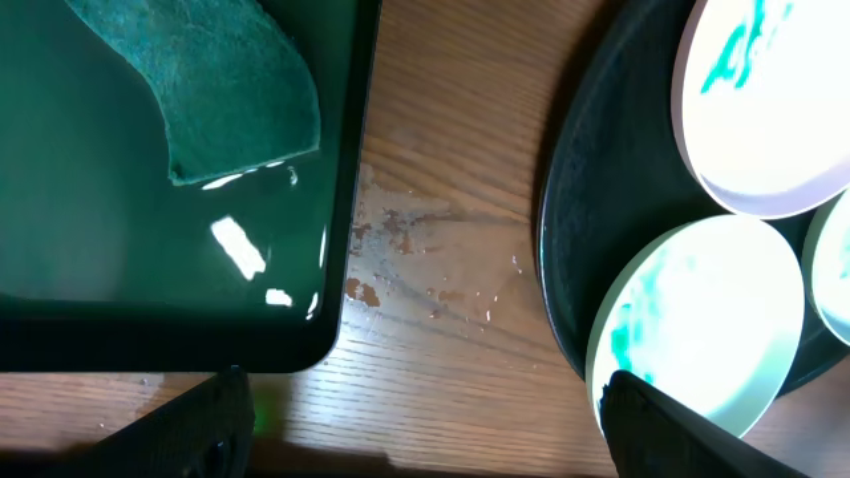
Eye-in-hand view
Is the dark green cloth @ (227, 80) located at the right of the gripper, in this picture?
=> no
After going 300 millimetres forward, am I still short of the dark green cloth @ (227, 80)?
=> no
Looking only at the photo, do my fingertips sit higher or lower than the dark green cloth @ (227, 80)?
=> lower
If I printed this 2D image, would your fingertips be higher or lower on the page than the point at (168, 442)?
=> higher
